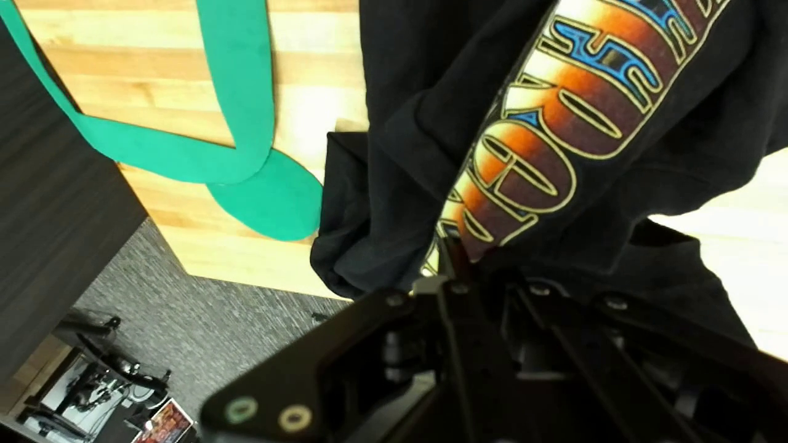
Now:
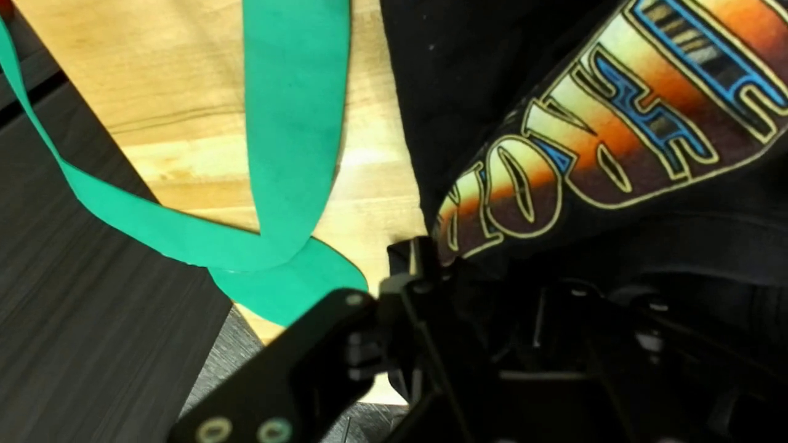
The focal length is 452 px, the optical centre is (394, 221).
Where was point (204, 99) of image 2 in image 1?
out of view
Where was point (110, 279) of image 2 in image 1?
[32, 154]
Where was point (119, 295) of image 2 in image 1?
[40, 170]
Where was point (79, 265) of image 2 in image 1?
[3, 135]
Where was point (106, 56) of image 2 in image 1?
out of view
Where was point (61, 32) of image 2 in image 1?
out of view
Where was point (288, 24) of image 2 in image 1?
out of view
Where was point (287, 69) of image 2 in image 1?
out of view
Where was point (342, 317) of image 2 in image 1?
on the gripper
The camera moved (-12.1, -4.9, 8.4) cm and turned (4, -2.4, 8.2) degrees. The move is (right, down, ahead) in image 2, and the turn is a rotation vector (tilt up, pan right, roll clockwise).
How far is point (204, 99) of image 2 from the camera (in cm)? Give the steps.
Match in image 1: out of view, so can't triangulate
Estimated depth ≈ 24.3 cm
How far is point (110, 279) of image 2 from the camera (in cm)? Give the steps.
Match in image 1: (32, 154)
Lens distortion: small
With the camera's turn undone = (32, 154) rotated by (-4, 2.4, -8.2) degrees = (60, 236)
Parallax in x = 60 − 110 = -50 px
Pixels from centre = 60 − 394 = -334 px
Depth = (focal length × move right − pixels from centre × move ahead) ÷ parallax = (452 × (-12.1) − (-334) × 8.4) ÷ (-50) = (-5469.2 − (-2805.6)) ÷ (-50) = -2663.6 ÷ (-50) = 53.3 cm
